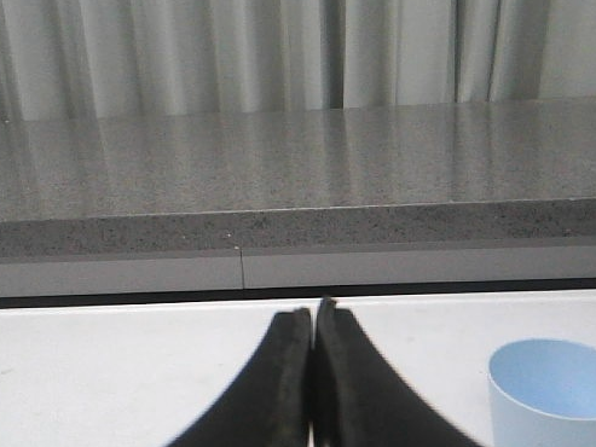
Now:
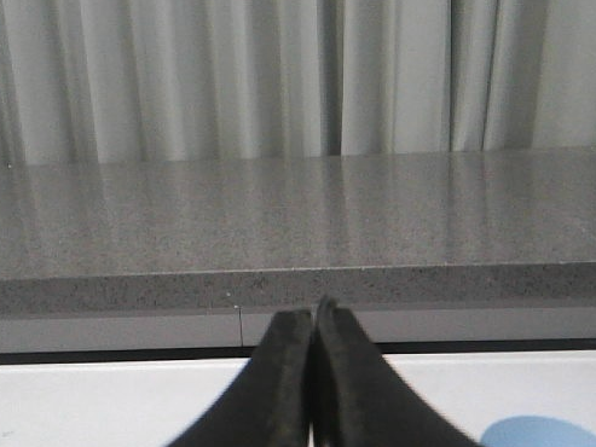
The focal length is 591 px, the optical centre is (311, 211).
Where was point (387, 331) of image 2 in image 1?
[392, 272]
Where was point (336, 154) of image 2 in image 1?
[338, 107]
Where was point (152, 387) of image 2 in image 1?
[154, 327]
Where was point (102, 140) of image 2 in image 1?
[99, 95]
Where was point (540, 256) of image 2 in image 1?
[550, 193]
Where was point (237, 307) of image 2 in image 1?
[238, 248]
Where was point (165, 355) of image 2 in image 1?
[166, 299]
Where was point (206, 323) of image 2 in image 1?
[207, 265]
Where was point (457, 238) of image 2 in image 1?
[463, 179]
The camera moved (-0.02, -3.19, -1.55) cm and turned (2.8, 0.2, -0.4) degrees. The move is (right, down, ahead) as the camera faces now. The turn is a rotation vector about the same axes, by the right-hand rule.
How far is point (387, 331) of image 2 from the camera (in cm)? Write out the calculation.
Match in image 1: (392, 272)
Lens distortion: small
With the camera's turn undone = (392, 272) rotated by (-2.8, -0.2, 0.4) degrees = (390, 302)
Shift in y = 302 - 331 = -29 px
Pixels from centre = 302 - 211 = 91 px
Depth = (focal length * move down - pixels from centre * move ahead) / shift = (591 * (-3.19) - 91 * (-1.55)) / (-29) = (-1885.29 - (-141.05)) / (-29) = -1744.24 / (-29) = 60.1 cm
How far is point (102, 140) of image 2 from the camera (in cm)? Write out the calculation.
Match in image 1: (99, 95)
Lens distortion: small
With the camera's turn undone = (99, 95) rotated by (-2.8, -0.2, 0.4) degrees = (99, 123)
Shift in y = 123 - 140 = -17 px
Pixels from centre = 123 - 211 = -88 px
Depth = (focal length * move down - pixels from centre * move ahead) / shift = (591 * (-3.19) - (-88) * (-1.55)) / (-17) = (-1885.29 - 136.4) / (-17) = -2021.69 / (-17) = 118.9 cm
